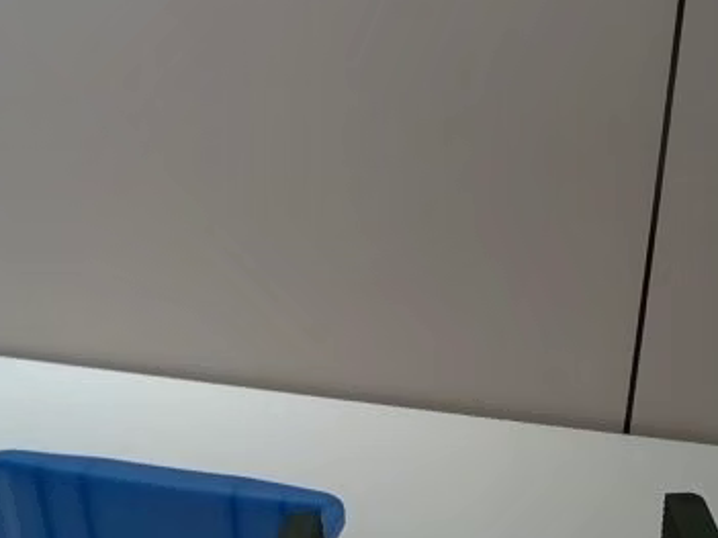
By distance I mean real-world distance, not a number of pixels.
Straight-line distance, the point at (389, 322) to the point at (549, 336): 11.3 centimeters.
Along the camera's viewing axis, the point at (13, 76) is 59.6 centimeters out.
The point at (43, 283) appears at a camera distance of 65.0 centimeters.
